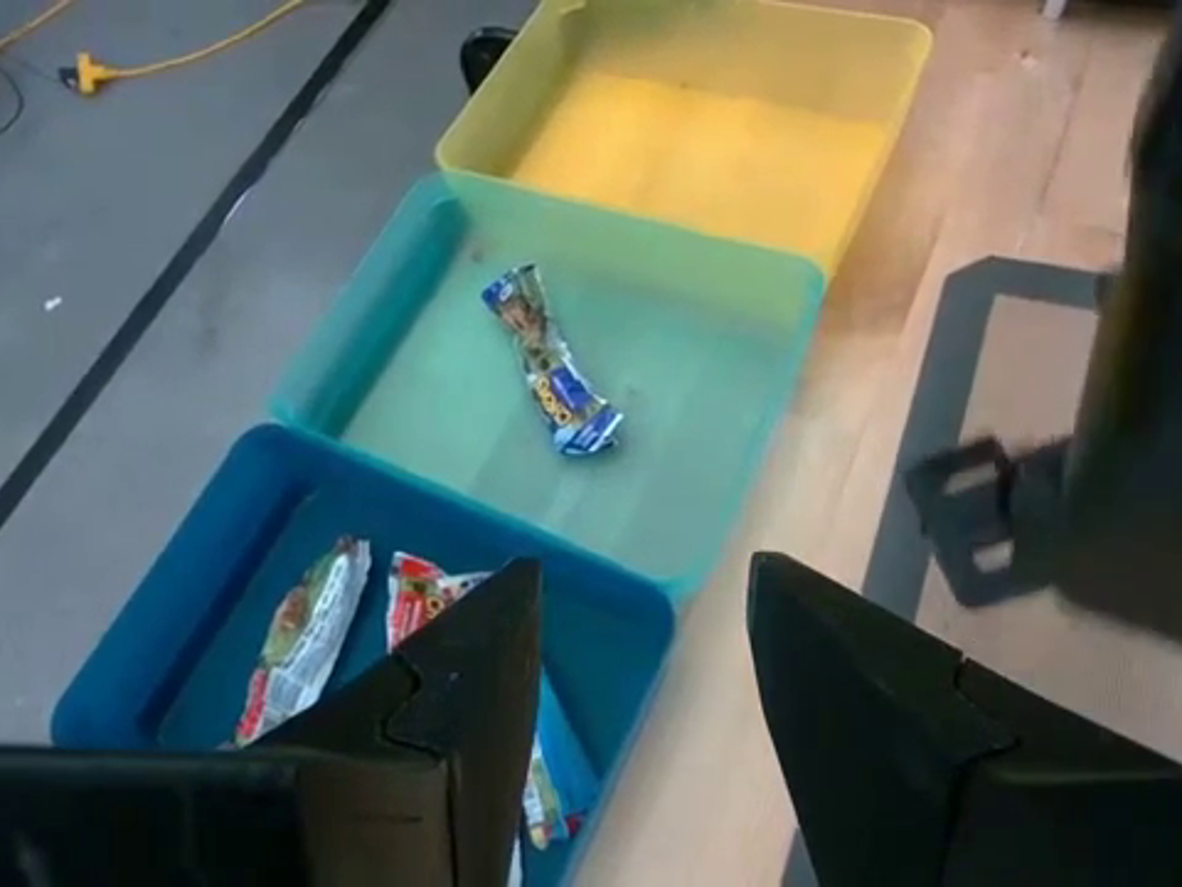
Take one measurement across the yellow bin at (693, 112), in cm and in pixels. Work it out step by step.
Physical size ≈ 25.6 cm
Edges: (511, 48), (886, 152)
Size in the image = √((886 - 511)² + (152 - 48)²) = 389 px
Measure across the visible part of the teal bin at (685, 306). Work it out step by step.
Physical size ≈ 25.7 cm
Edges: (364, 260), (766, 441)
Size in the image = √((766 - 364)² + (441 - 260)²) = 441 px
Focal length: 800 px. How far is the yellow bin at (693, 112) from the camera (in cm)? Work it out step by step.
Distance from the camera = focal length · physical size / size in the image = 800 · 25.6 / 389 = 52.6 cm
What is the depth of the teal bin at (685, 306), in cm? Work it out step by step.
Distance from the camera = focal length · physical size / size in the image = 800 · 25.7 / 441 = 46.6 cm
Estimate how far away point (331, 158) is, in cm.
195.3
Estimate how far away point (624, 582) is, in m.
0.36
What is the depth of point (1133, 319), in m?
0.15
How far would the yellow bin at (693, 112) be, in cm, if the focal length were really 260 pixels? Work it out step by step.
Distance from the camera = focal length · physical size / size in the image = 260 · 25.6 / 389 = 17.1 cm
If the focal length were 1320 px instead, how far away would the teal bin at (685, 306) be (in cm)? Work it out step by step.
Distance from the camera = focal length · physical size / size in the image = 1320 · 25.7 / 441 = 76.9 cm
